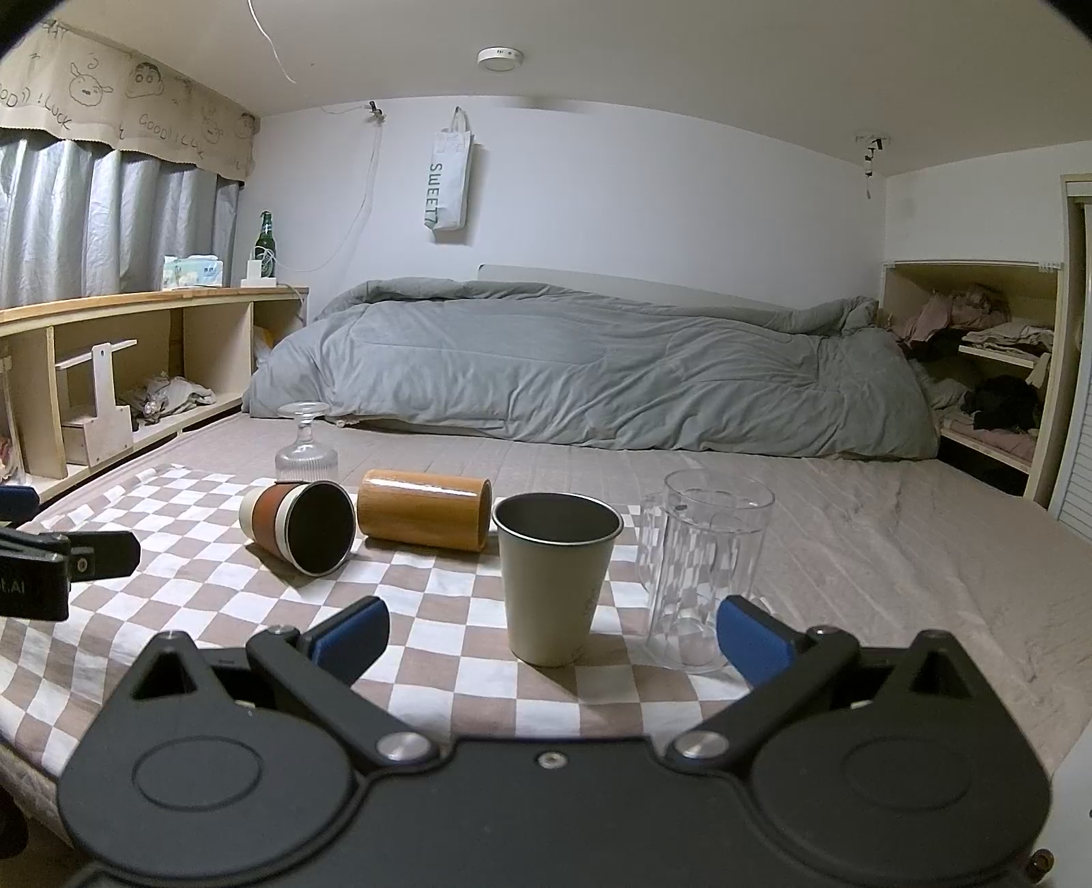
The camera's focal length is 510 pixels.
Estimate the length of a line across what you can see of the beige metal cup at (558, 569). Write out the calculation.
Real span ≈ 12.2 cm
Endpoints: (558, 493), (558, 667)
Apparent span = 667 − 493 = 174 px
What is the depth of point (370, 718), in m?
0.062
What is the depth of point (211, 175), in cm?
108.2
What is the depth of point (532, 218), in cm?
138.4
